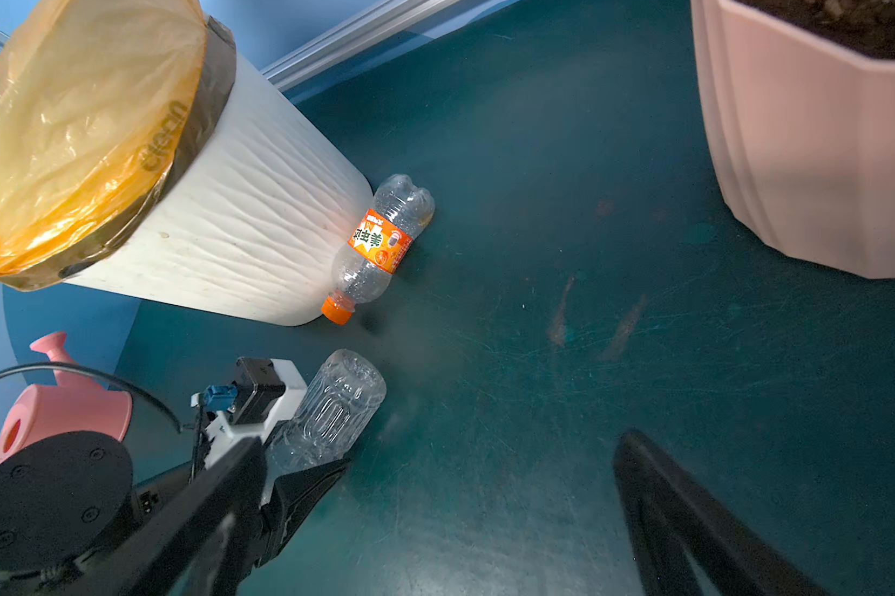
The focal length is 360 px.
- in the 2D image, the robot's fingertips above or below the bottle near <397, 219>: Below.
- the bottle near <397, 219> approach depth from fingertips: 27.1cm.
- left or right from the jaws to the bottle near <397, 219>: Left.
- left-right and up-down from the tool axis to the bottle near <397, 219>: Left by 2.5cm; down by 5.4cm.
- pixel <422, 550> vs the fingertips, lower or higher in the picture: Lower.
